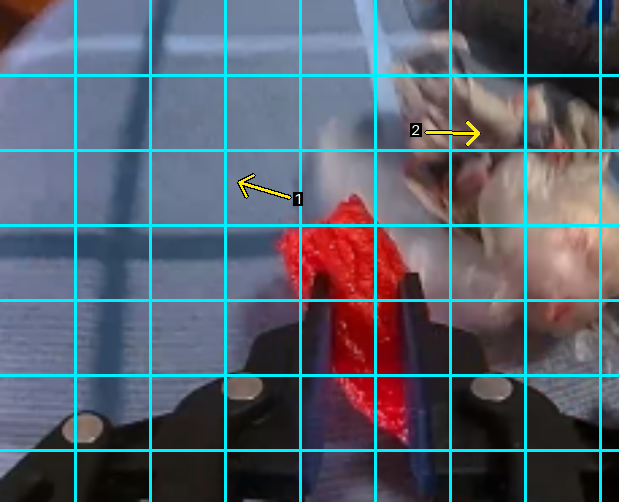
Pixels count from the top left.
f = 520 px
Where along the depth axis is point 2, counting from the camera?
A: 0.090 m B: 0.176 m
B
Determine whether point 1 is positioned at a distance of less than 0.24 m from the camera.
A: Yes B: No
A
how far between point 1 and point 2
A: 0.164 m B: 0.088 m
B
